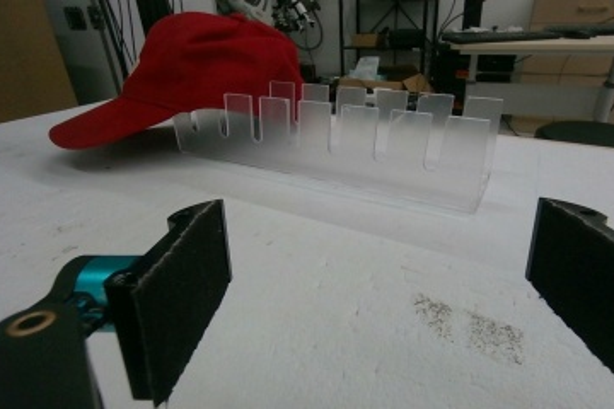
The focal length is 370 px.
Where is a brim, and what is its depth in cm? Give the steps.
Position in the image: (120, 118)
Opposite edges: (58, 145), (150, 104)
Apparent size = sqrt((150 - 58)^2 + (145 - 104)^2) = 101 px
Actual size: about 8.8 cm
Distance = focal length * actual size / apparent size = 370 * 8.8 / 101 = 32.2 cm
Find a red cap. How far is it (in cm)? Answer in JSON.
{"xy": [212, 55], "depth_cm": 34.0}
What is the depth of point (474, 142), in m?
0.23
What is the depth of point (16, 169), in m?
0.36
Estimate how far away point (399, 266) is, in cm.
20.8
